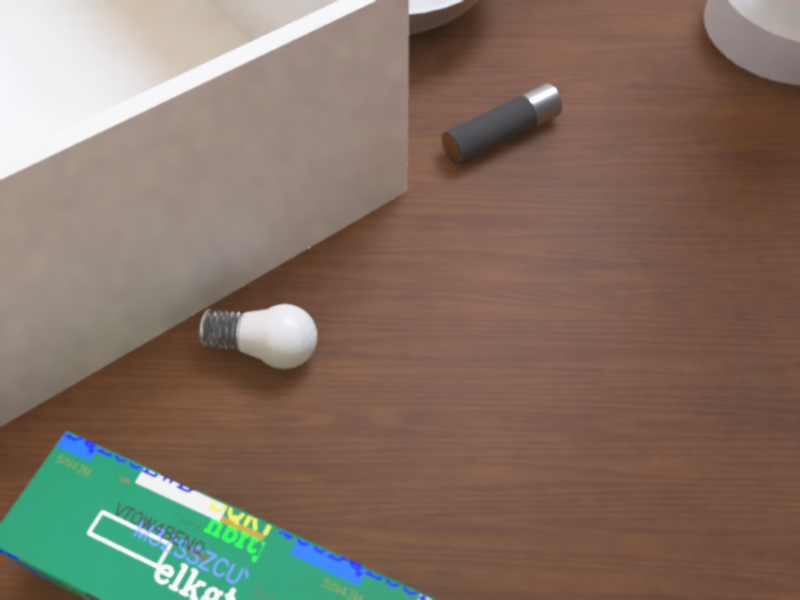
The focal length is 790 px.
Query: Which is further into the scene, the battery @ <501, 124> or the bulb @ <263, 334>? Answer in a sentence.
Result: Between the battery @ <501, 124> and the bulb @ <263, 334>, the one lying at greater depth is the battery.
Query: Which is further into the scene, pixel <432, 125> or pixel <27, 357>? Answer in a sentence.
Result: Between pixel <432, 125> and pixel <27, 357>, the one lying at greater depth is pixel <432, 125>.
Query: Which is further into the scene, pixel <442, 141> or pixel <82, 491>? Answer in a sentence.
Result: Between pixel <442, 141> and pixel <82, 491>, the one lying at greater depth is pixel <442, 141>.
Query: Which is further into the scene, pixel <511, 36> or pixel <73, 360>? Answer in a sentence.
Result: Between pixel <511, 36> and pixel <73, 360>, the one lying at greater depth is pixel <511, 36>.
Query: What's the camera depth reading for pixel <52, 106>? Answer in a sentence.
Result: Pixel <52, 106> appears at a camera distance of 42.8 centimetres.
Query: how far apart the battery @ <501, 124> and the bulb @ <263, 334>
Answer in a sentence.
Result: The battery @ <501, 124> and the bulb @ <263, 334> sit about 16.7 centimetres from each other.
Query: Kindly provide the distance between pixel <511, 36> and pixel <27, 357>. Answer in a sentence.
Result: The estimated distance from pixel <27, 357> to pixel <511, 36> is 31.4 centimetres.
